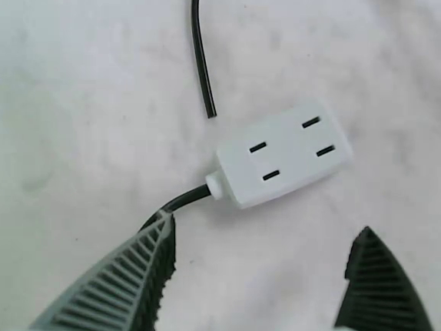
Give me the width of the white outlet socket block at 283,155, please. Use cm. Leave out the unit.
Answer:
2.9
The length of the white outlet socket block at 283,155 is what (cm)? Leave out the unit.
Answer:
4.6
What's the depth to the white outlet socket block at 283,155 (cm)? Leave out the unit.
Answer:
13.1
